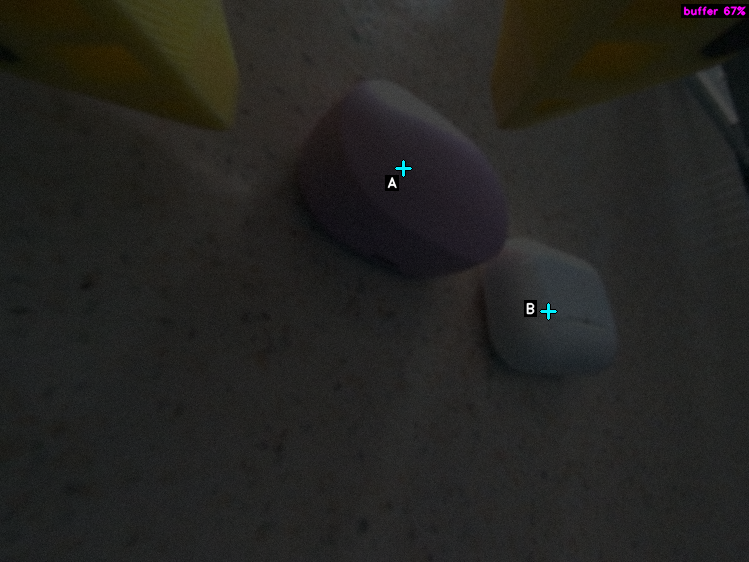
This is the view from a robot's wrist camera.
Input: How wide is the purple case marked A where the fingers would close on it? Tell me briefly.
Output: Maybe 2.2 in.
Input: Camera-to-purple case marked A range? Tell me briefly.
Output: Estimated at 4.2 in.
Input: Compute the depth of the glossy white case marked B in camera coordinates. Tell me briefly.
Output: Somewhere near 5.4 in.
